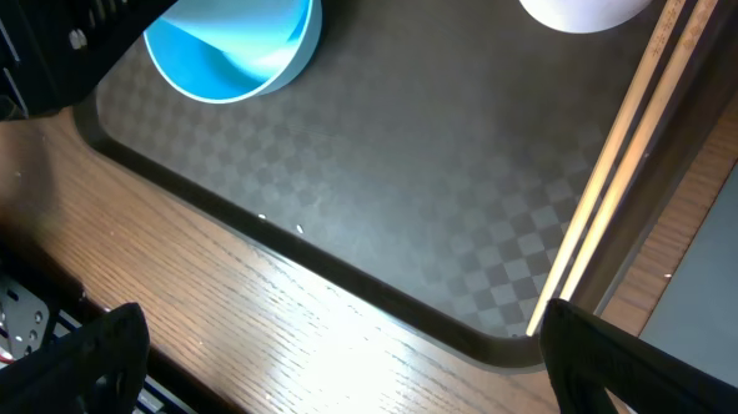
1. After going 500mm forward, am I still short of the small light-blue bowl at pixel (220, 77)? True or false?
false
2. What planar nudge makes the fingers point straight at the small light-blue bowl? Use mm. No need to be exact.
left: 78, up: 25
